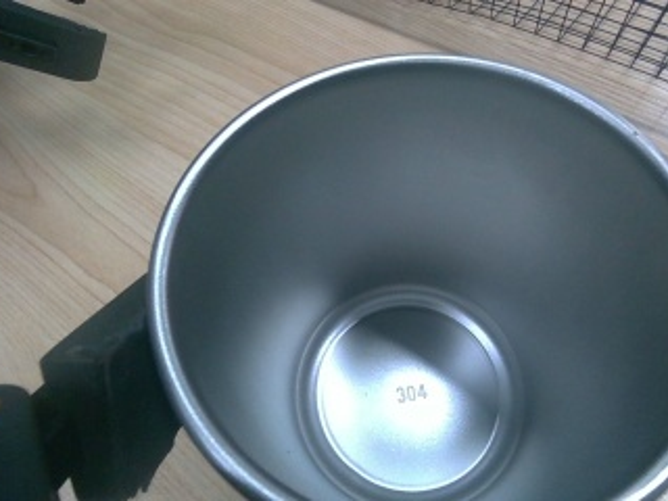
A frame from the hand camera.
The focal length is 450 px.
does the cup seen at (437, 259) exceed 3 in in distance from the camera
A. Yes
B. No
A
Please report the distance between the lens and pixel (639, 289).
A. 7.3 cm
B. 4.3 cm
A
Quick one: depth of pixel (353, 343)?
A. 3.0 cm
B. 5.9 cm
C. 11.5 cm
C
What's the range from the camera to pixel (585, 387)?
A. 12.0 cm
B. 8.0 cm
B
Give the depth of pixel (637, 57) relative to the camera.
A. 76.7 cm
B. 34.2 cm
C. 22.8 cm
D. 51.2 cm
C
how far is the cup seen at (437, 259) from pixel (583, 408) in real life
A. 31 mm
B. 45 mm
B
